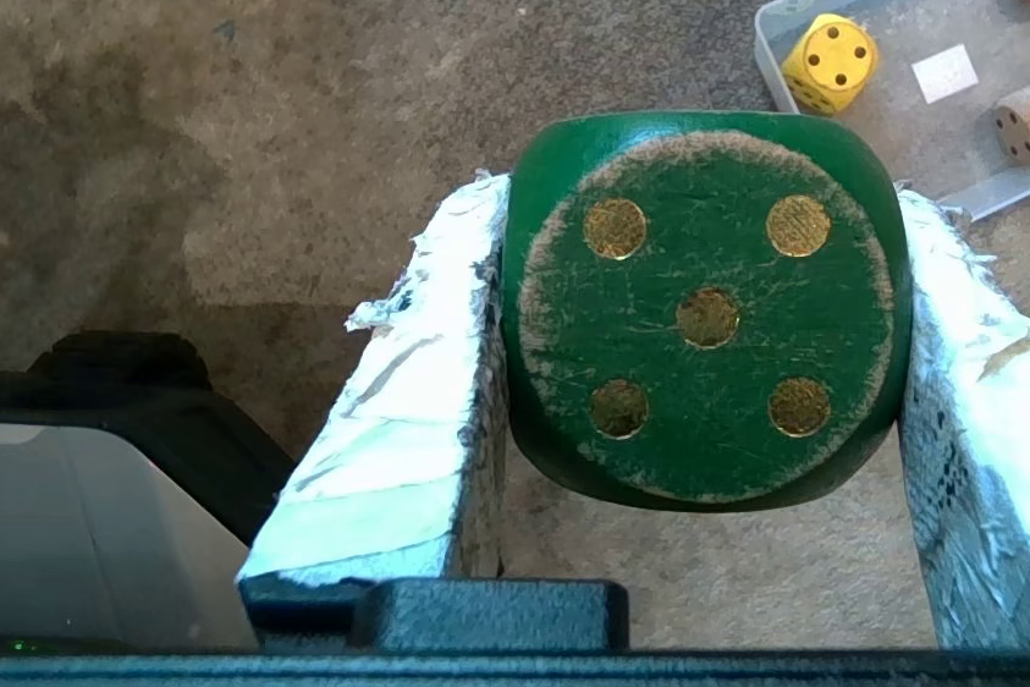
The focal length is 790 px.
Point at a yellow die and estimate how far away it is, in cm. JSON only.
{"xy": [827, 66], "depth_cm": 51.4}
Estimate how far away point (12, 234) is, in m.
0.577
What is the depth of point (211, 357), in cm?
57.9
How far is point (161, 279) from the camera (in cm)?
57.7
